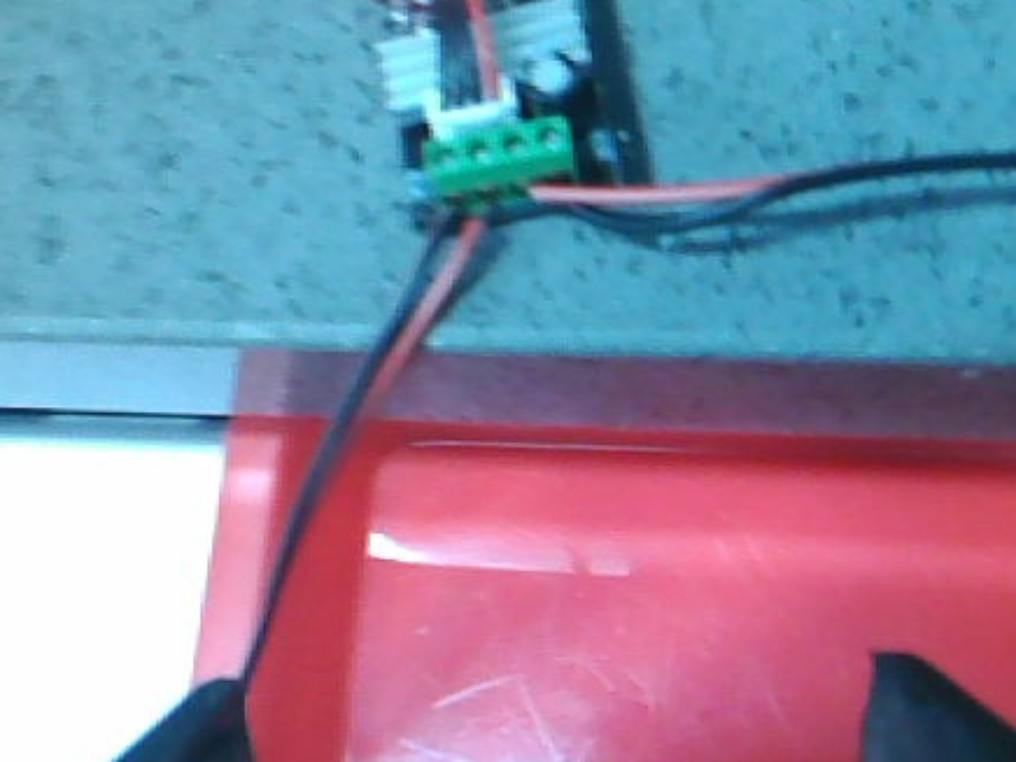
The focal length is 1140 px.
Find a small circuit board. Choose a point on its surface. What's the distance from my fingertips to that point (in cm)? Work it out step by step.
Where the fingertips would meet: pixel (568, 753), depth ≈ 11.7 cm
Small circuit board: pixel (558, 120), depth ≈ 16.8 cm
Ahead = object depth - fingertip depth = 16.8 - 11.7 = 5.1 cm
Right of the fingertips ≈ -0.1 cm
Down from the fingertips ≈ -7.9 cm
Distance = sqrt(ahead^2 + right^2 + down^2) = sqrt(5.1^2 + (-0.1)^2 + (-7.9)^2) = 9.4 cm
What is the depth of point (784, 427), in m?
0.198
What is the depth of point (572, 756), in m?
0.245
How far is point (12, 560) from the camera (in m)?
0.283
